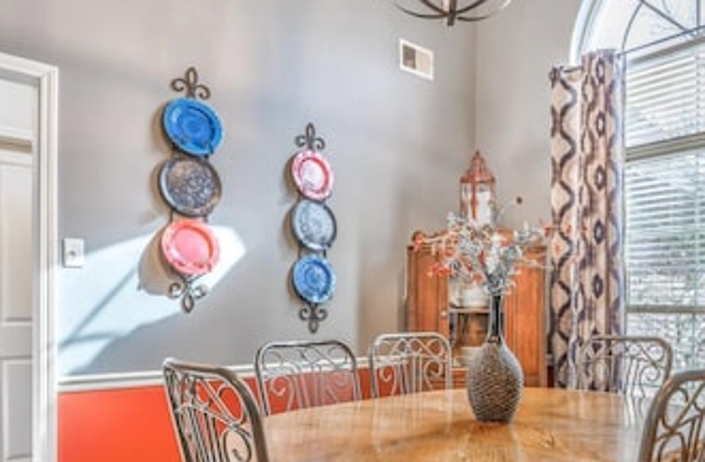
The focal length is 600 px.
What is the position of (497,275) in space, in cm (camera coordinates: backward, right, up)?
(-186, 46, -14)

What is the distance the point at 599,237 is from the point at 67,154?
2621 millimetres

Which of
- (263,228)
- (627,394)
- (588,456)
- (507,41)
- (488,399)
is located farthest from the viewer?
(507,41)

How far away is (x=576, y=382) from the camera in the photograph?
3.29 meters

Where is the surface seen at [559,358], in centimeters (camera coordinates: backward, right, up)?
(-342, 124, -77)

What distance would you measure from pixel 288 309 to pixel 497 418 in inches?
69.3

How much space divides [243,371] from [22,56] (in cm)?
163

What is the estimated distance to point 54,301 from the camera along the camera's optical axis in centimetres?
269

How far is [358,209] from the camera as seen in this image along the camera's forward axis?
3725mm

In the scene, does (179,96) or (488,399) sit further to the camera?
(179,96)

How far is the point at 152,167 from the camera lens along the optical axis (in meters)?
3.02

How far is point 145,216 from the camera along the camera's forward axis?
2.98 metres

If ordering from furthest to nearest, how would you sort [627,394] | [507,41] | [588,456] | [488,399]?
[507,41]
[627,394]
[488,399]
[588,456]

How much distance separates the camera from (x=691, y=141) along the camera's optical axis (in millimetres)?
3120

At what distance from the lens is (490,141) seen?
4.21 metres

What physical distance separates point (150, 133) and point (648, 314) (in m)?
2.73

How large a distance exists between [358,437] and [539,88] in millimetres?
2984

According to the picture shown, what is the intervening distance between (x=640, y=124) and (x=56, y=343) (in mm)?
3153

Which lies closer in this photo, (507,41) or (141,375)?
(141,375)

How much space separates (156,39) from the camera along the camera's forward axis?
3.11 m

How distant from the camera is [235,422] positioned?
1.28m

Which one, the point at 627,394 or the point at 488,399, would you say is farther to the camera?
the point at 627,394

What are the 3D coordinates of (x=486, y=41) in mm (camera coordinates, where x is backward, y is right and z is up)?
(-4347, 962, 1297)
